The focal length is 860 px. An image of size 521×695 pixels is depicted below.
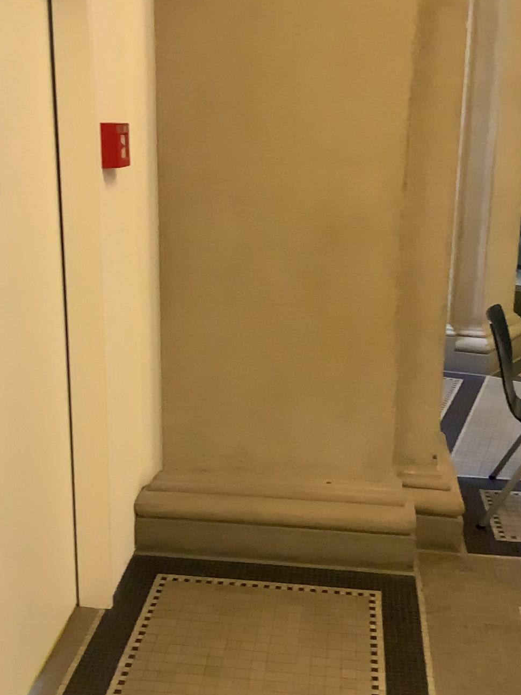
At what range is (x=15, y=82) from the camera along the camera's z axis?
2.13 meters

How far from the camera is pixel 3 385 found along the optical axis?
2158mm

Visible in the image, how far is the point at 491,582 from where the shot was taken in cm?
300

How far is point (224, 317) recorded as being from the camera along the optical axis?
3029 mm

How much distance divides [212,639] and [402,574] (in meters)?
0.75

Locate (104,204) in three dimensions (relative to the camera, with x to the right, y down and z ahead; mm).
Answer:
(-505, -464, 2744)

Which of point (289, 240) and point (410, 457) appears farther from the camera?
point (410, 457)

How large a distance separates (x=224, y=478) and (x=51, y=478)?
0.76 meters

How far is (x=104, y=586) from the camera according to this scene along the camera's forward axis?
2.95 meters

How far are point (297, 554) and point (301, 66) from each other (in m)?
1.69

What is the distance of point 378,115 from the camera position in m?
2.78

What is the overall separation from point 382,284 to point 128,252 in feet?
2.93

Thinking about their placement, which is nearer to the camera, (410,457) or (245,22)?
(245,22)

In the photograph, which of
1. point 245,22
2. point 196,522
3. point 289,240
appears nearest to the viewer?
point 245,22

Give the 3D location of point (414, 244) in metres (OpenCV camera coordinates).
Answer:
(0.54, -0.36, 3.03)

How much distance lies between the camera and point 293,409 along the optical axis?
3.08 m

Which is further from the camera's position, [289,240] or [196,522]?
[196,522]

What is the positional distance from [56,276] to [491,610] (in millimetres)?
1753

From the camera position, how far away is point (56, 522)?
2649 millimetres

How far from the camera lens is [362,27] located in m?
2.71

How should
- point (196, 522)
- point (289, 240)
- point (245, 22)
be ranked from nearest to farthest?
point (245, 22), point (289, 240), point (196, 522)

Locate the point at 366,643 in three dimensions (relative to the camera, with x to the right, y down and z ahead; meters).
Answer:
(0.32, 0.91, 2.67)

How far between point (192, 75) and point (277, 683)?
1.91 m
